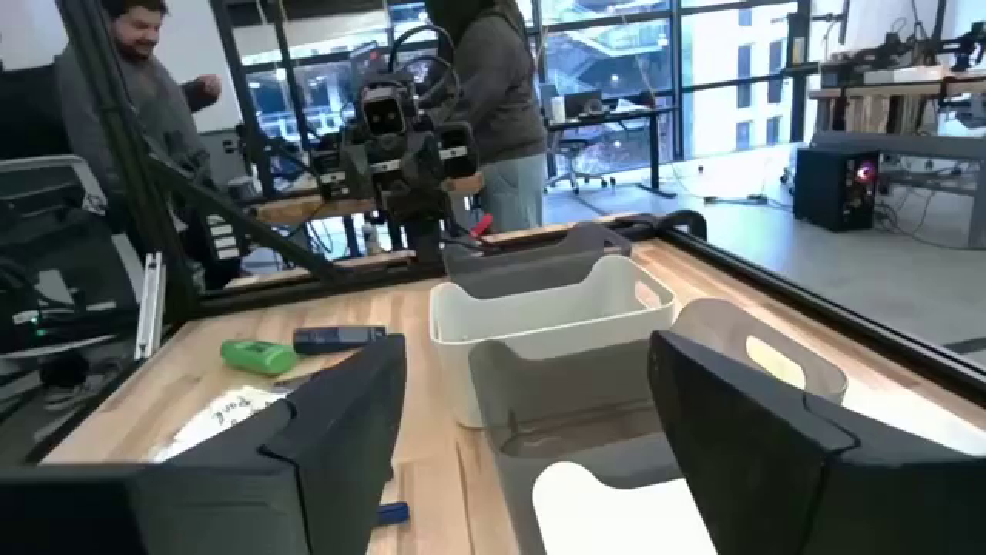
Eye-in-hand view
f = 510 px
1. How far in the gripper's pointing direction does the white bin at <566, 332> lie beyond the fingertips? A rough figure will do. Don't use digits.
Twenty-three centimetres.
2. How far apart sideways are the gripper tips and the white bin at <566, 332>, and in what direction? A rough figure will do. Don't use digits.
Four centimetres right.
